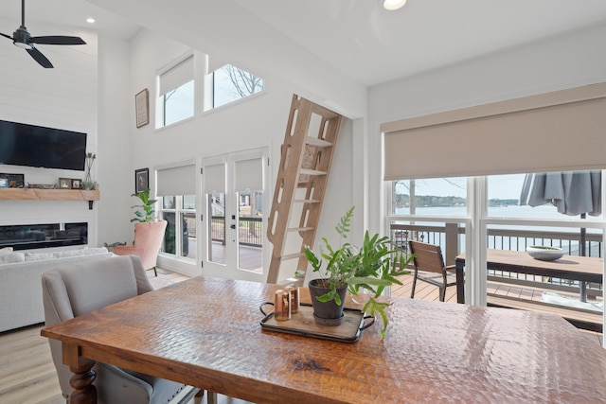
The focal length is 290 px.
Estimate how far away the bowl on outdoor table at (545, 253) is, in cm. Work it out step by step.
Endpoints: (526, 251), (564, 254)
Actual size ≈ 29.7 cm
Apparent size = √((564 - 526)² + (254 - 251)²) = 38 px
Depth = focal length × actual size / apparent size = 290 × 29.7 / 38 = 226.7 cm
